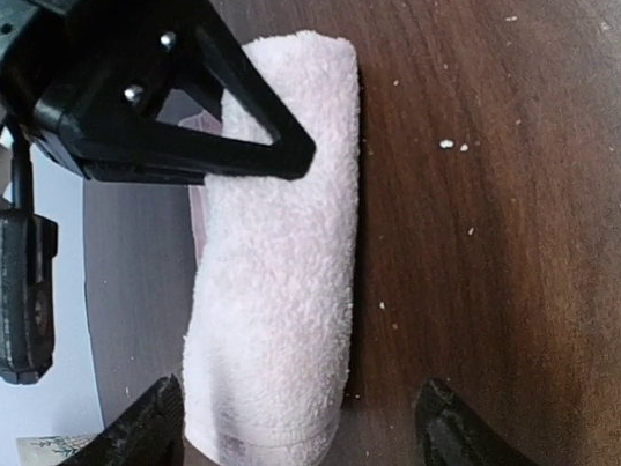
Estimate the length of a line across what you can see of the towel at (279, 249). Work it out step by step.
Real size ≈ 5.0 cm
Opposite edges: (206, 244), (353, 255)
Apparent size = sqrt((353 - 206)^2 + (255 - 244)^2) = 147 px
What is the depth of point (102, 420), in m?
0.48
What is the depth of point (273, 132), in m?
0.13
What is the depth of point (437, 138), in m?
0.13
